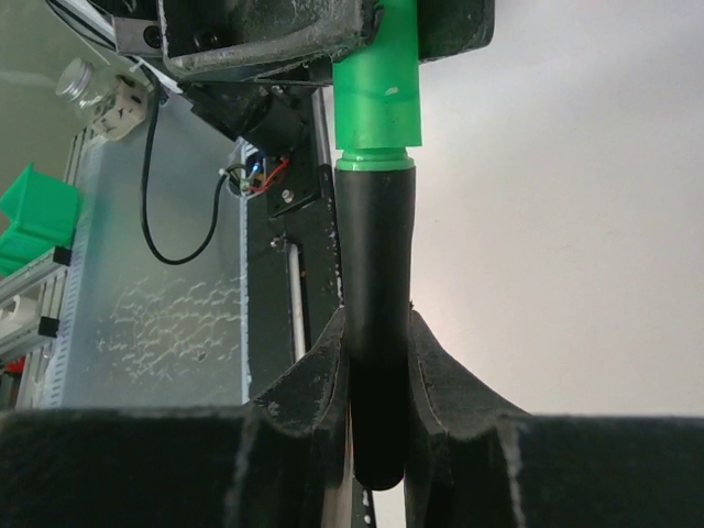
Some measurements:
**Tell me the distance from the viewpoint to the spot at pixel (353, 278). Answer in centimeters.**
around 9.9 centimeters

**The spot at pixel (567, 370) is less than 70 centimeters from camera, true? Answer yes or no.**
yes

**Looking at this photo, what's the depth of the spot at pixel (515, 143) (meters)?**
around 0.407 meters

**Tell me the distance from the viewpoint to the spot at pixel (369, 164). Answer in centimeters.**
around 9.2 centimeters

